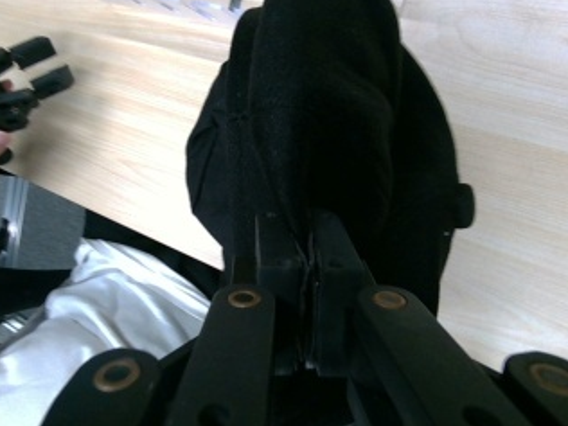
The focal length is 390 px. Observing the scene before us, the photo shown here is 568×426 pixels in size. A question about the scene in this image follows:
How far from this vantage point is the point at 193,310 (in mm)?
471

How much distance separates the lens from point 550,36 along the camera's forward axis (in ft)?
0.918

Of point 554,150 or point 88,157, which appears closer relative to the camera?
point 554,150

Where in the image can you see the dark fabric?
(329, 132)

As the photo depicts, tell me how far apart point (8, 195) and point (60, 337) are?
1.201 m

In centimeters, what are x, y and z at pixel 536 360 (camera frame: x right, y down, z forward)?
(3.8, 2.3, 6.2)

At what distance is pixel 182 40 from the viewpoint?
14.91 inches

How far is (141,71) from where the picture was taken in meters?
0.400

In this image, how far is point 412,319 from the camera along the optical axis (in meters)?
0.069

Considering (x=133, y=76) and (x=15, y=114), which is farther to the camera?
(x=133, y=76)

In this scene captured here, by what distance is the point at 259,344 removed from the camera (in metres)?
0.061

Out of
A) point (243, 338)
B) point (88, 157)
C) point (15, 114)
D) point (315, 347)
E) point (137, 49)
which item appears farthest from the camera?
point (88, 157)

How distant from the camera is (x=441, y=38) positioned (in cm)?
30.2

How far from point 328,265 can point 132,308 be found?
444 mm

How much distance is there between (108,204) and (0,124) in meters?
0.131

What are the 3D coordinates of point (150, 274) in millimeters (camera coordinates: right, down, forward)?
(-171, 78, 487)

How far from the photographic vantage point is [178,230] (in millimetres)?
410

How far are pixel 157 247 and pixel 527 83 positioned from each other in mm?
420
